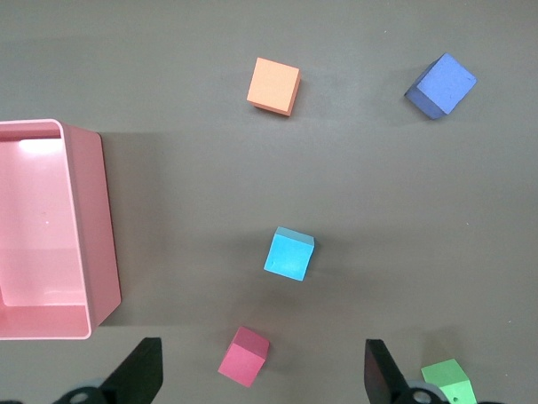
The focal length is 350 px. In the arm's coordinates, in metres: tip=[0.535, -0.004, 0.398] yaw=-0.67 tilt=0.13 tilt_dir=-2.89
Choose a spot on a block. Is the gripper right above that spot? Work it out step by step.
Block: at (447, 82)
Spot straight below the gripper: (299, 208)
Gap right in the picture ≈ 0.205 m
Gap up in the picture ≈ 0.180 m
Picture right, in the arm's axes = (cos(yaw), sin(yaw)) = (cos(-0.67), sin(-0.67)) = (0.784, -0.621)
Picture up, in the arm's axes = (-sin(yaw), cos(yaw)) = (0.621, 0.784)
Move = gap right × picture right + gap up × picture up = 0.205 × (0.784, -0.621) + 0.180 × (0.621, 0.784) = (0.272, 0.014) m
Goal = tip + move = (0.535, -0.004) + (0.272, 0.014) = (0.807, 0.010) m
Distance to move = √(0.272² + 0.014²) = 0.272 m
Lined up (within 0.02 m)? 0.272 ≥ 0.02, so no
